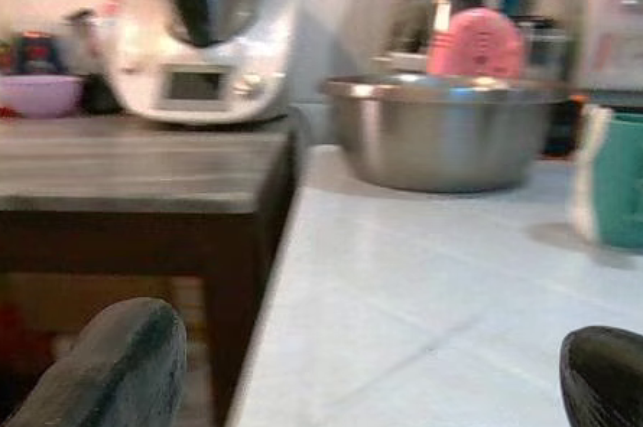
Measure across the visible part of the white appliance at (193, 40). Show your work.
Physical size ≈ 30.0 cm
Edge pixels: (109, 40), (292, 40)
Size in the image = 292 - 109 = 183 px
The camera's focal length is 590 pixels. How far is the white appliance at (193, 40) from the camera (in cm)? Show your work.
Distance = focal length × physical size / size in the image = 590 × 30.0 / 183 = 96.7 cm
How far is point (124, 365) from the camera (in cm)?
7.6
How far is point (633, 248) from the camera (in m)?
0.437
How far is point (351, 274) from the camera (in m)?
0.390
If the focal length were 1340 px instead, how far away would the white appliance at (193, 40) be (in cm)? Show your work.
Distance = focal length × physical size / size in the image = 1340 × 30.0 / 183 = 219.7 cm
